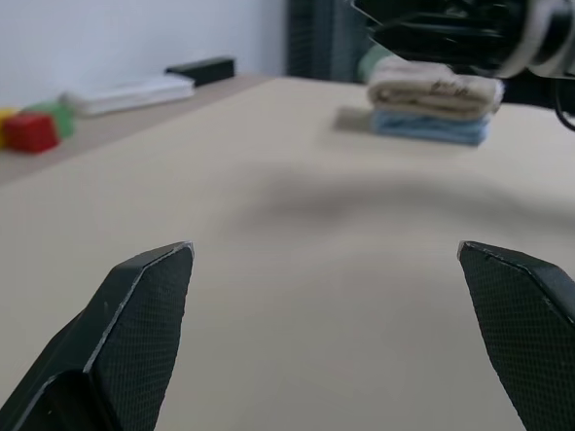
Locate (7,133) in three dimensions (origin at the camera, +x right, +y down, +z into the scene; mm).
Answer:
(-329, -96, 446)

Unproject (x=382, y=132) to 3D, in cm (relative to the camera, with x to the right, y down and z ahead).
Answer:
(13.2, -11.5, 52.9)

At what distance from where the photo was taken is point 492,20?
0.26 m

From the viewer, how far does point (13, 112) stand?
0.47 m

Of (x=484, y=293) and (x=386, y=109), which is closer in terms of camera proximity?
(x=484, y=293)

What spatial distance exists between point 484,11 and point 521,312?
0.852ft

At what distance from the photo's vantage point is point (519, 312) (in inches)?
2.93

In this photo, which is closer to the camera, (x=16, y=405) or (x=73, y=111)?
(x=16, y=405)

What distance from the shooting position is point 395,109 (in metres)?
0.52

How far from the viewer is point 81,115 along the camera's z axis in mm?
577

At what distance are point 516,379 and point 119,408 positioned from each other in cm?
7.5

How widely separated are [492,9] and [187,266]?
27.7cm

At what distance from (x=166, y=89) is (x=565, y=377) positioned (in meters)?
0.68

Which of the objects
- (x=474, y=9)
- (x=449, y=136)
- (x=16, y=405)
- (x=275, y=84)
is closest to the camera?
(x=16, y=405)

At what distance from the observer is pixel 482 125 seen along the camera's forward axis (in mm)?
494

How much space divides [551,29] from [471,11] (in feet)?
0.18

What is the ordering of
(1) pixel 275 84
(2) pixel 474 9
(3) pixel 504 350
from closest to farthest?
(3) pixel 504 350, (2) pixel 474 9, (1) pixel 275 84

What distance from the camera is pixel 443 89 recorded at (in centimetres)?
49.2

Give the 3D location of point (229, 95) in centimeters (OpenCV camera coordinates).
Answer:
(-10.8, -22.2, 70.9)

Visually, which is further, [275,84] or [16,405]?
[275,84]

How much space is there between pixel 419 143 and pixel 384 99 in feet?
0.26

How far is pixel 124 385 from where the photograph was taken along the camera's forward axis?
63mm

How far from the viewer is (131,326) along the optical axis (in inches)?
2.62
